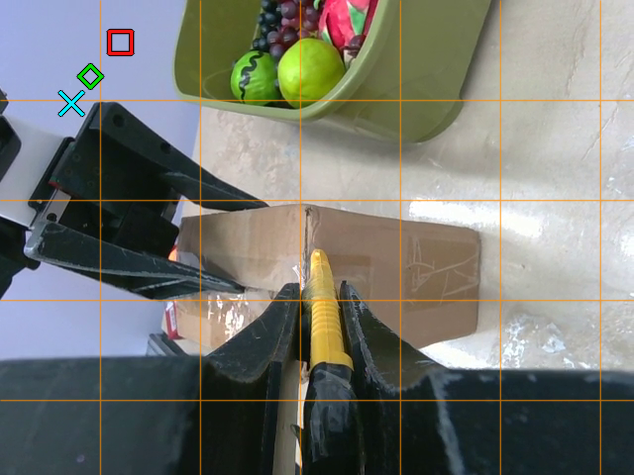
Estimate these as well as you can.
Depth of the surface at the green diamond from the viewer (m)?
0.723 meters

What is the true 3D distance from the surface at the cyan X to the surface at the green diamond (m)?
0.062 meters

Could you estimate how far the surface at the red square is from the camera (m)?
0.743 meters

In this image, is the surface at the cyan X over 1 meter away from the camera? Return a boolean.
False

